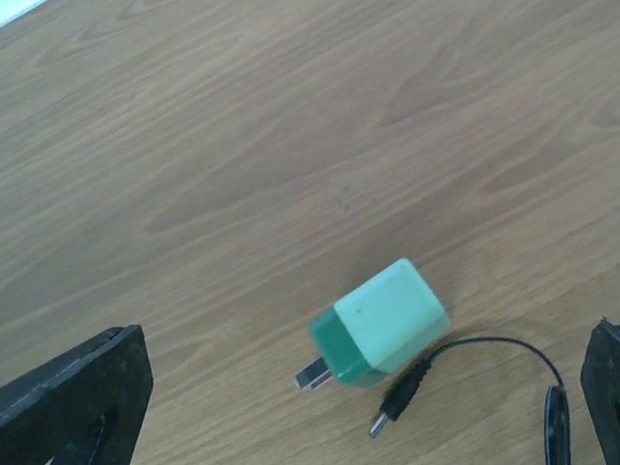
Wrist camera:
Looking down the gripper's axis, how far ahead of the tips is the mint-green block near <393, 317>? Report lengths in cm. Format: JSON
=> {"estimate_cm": 6.2}
